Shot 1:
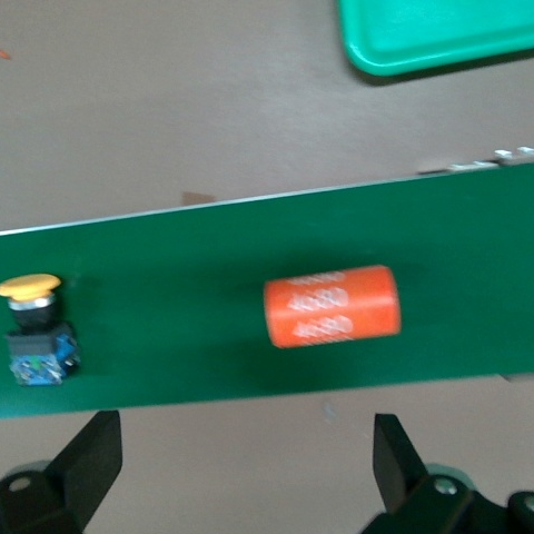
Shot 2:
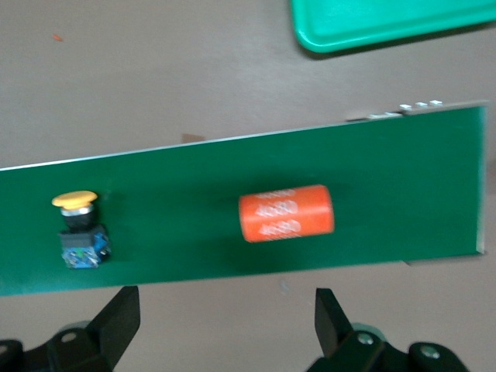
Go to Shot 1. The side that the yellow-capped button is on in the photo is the left.
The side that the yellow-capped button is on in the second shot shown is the left.
